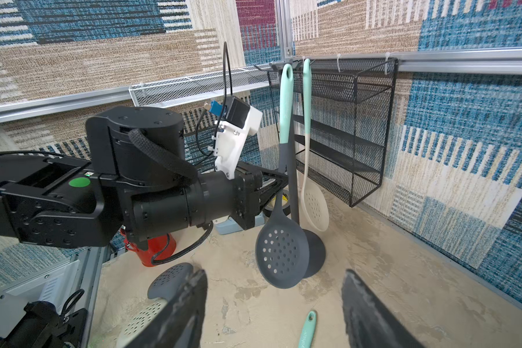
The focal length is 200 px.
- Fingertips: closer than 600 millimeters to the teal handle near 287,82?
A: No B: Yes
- B
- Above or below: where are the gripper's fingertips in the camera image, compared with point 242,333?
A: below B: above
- B
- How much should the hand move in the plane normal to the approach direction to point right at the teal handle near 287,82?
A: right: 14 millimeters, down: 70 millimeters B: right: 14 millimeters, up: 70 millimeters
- B
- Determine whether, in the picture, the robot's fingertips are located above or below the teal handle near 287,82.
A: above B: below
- B
